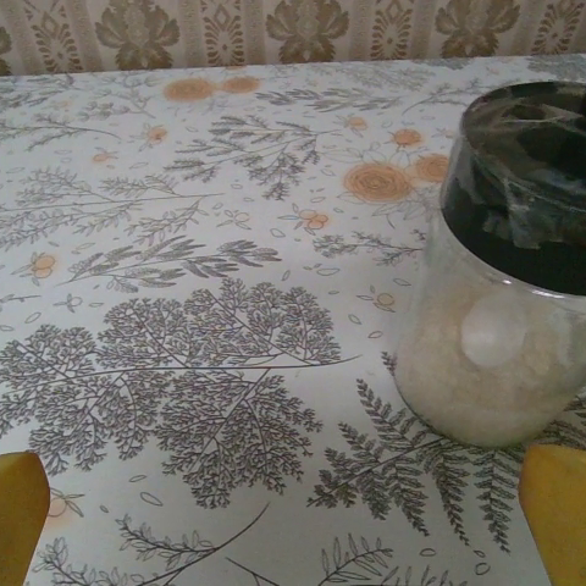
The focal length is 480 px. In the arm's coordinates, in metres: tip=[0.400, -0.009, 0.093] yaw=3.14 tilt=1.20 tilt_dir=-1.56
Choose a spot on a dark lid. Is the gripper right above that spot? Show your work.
Dark lid: pixel (531, 255)
Spot straight below the gripper: (290, 576)
Offset right in the picture ≈ 0.059 m
Offset up in the picture ≈ 0.043 m
Picture right, in the arm's axes = (cos(yaw), sin(yaw)) = (cos(3.14), sin(3.14)) = (-1.000, 0.002)
Picture up, in the arm's axes = (-sin(yaw), cos(yaw)) = (-0.002, -1.000)
Move = offset right × picture right + offset up × picture up = 0.059 × (-1.000, 0.002) + 0.043 × (-0.002, -1.000) = (-0.059, -0.043) m
Target = tip + move = (0.400, -0.009) + (-0.059, -0.043) = (0.341, -0.052) m
Length of the move = √((-0.059)² + (-0.043)²) = 0.073 m
Lined up (within 0.02 m)? 0.073 ≥ 0.02, so no
